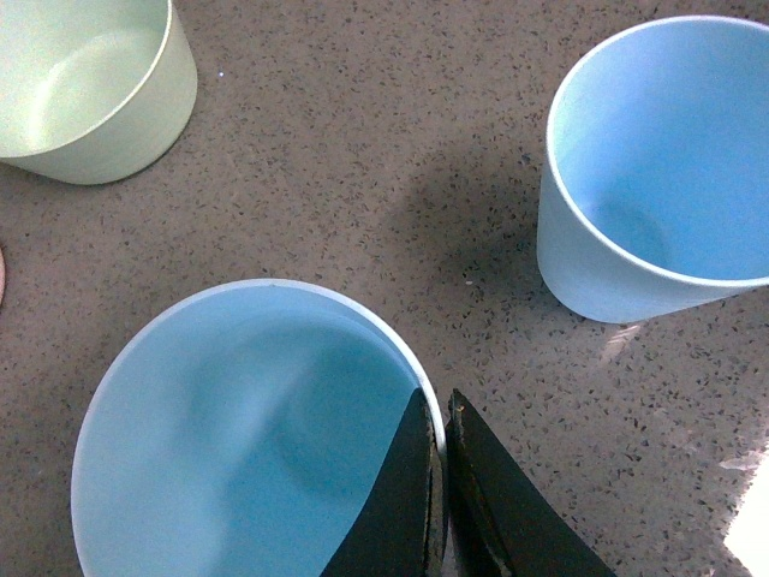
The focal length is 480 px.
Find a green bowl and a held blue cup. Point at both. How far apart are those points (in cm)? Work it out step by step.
Green bowl: at (90, 85), depth ≈ 26.9 cm
Held blue cup: at (240, 444), depth ≈ 15.2 cm
Difference in the image plane ≈ 20.5 cm
Depth difference = 26.9 - 15.2 = 11.7 cm
Total distance = √(difference in the image plane² + depth difference²) = √(20.5² + 11.7²) = 23.6 cm
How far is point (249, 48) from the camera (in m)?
0.26
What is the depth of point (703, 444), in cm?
17.4
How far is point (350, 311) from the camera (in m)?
0.10
